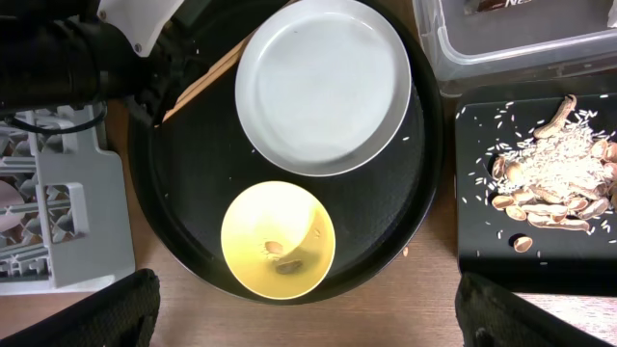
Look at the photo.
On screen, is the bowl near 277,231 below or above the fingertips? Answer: The bowl near 277,231 appears above the fingertips in the image.
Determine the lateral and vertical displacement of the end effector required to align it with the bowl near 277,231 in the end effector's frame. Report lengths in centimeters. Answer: To line the gripper up with the bowl near 277,231 in its own frame, it should move 3.3 cm to the left and 13.0 cm down.
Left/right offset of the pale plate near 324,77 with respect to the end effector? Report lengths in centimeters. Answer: The side-to-side move that centers the gripper on the pale plate near 324,77 is 1.9 cm to the right.
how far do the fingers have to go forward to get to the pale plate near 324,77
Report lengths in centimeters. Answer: Looking down the gripper's axis, the fingertips are behind the pale plate near 324,77 by 28.9 cm.
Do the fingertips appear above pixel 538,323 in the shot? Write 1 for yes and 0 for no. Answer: 1.
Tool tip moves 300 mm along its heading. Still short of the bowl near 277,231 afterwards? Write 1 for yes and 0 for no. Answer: 0
